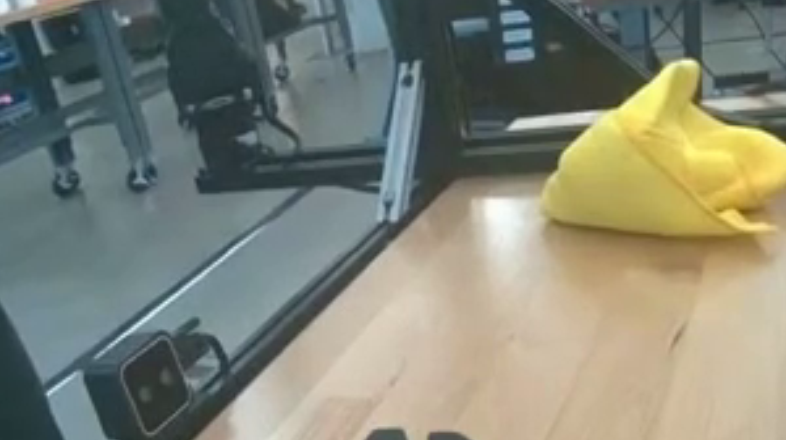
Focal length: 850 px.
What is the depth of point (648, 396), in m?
0.415
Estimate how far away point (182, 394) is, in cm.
47.5
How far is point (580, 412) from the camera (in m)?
0.416
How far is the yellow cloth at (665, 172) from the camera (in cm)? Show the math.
Real span ≈ 11.7 cm
Opposite edges: (599, 121), (739, 231)
Span in pixels = √((739 − 599)² + (231 − 121)²) = 178 px
Depth = focal length × real span / span in pixels = 850 × 11.7 / 178 = 55.9 cm
